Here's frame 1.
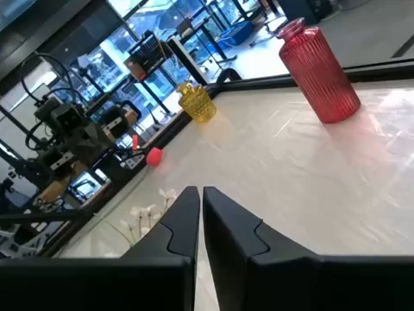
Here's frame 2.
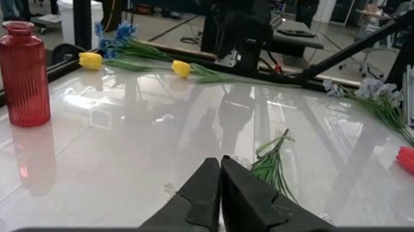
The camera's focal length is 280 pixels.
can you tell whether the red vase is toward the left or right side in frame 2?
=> left
